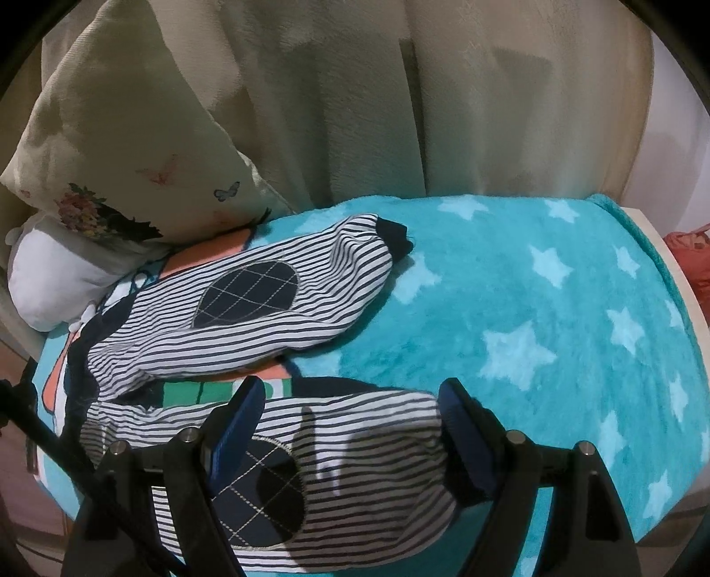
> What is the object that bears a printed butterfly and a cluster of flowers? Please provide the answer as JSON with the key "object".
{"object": "pillow"}
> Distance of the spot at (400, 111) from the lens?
9 in
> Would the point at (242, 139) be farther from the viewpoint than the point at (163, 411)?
yep
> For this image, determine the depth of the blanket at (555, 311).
7 in
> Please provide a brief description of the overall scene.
A striped garment with dark oval patches lies spread out on a soft, star-patterned covering. Pillows rest to the left, and light-coloured fabric hangs or stands behind them. Two dark gripper fingers extend into the view from the bottom edge.
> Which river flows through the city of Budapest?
The Danube
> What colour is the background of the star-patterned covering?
Turquoise blue
